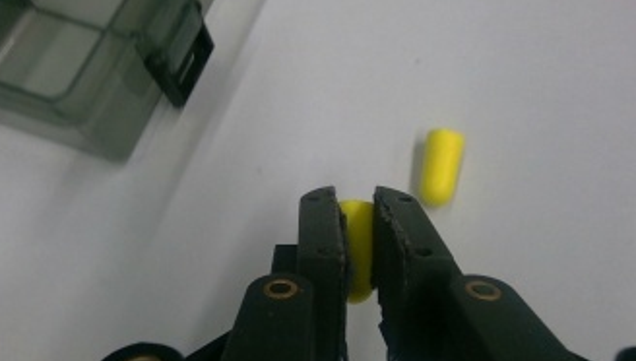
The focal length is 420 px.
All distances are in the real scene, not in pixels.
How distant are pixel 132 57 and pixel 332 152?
6.9cm

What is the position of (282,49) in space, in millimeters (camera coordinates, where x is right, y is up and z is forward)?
(-14, 50, 163)

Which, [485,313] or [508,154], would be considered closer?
[485,313]

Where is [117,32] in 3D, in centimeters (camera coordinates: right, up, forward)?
(-5.3, 3.9, 11.1)

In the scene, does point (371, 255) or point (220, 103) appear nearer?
point (371, 255)

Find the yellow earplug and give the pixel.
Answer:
(355,249)

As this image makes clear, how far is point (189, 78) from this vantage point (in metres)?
0.142

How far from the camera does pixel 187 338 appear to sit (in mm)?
127

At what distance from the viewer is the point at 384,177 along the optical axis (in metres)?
0.147

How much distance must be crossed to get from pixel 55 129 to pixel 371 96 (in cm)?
10.8

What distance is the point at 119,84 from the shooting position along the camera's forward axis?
11.7cm

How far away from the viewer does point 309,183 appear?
145 millimetres

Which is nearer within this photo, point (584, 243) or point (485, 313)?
point (485, 313)

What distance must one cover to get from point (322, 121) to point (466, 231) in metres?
0.063

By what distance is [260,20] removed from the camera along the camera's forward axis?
0.167 metres

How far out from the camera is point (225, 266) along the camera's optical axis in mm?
134

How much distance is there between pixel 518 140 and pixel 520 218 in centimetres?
3.0

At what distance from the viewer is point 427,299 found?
0.234 feet
